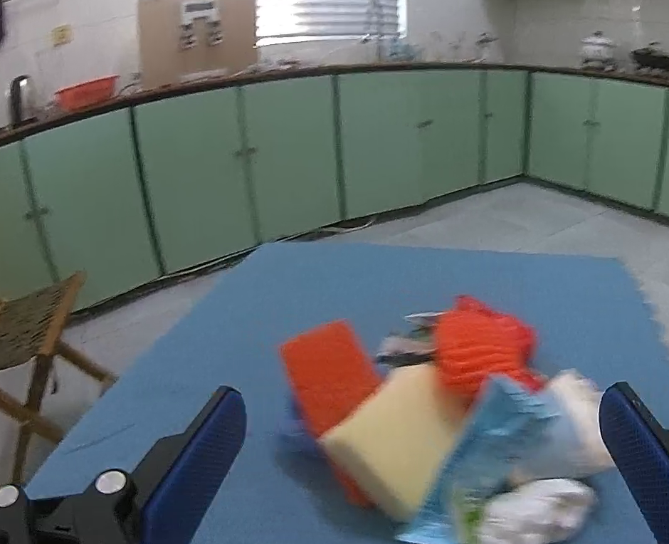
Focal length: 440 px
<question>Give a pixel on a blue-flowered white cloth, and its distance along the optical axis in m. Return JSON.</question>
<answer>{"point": null, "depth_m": null}</answer>
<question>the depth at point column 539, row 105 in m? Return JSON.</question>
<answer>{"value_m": 2.152}</answer>
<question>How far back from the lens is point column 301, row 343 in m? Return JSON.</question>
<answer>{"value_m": 0.290}</answer>
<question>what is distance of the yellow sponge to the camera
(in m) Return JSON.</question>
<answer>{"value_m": 0.246}</answer>
